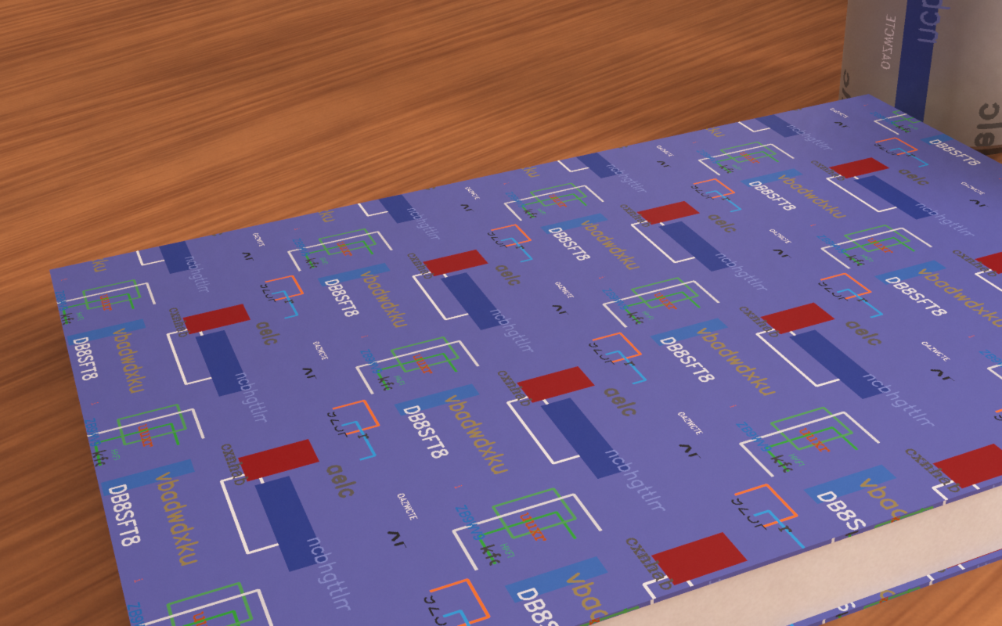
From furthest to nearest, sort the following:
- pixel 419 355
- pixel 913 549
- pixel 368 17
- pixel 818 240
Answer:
pixel 368 17 → pixel 818 240 → pixel 419 355 → pixel 913 549

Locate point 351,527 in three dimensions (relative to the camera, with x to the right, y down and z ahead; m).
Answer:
(-0.026, 0.037, 0.223)

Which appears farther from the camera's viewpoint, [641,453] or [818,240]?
[818,240]

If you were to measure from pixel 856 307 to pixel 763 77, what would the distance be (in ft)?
0.631

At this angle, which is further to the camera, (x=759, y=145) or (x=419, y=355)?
(x=759, y=145)

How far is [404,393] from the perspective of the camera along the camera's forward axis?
25.7 centimetres

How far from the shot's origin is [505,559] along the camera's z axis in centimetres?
21.4

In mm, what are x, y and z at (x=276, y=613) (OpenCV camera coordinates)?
(-36, 48, 206)

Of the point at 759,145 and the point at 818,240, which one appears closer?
the point at 818,240

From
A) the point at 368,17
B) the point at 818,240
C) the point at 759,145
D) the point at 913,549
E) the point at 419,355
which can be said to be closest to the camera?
the point at 913,549

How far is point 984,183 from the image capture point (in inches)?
12.89

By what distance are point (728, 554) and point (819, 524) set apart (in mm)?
18

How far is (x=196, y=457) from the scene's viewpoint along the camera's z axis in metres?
0.242

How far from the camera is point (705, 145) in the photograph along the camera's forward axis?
0.356 m

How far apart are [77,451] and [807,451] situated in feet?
0.508

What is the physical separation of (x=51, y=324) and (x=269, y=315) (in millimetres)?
75

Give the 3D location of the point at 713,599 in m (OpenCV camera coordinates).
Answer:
(0.035, 0.048, 0.213)

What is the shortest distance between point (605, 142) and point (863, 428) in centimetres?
18.9

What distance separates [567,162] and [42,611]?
181 millimetres

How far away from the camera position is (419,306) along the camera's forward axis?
28.7 centimetres

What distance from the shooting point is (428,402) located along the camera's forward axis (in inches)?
10.02

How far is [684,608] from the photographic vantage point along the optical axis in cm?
21.1

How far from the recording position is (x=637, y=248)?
30.6cm
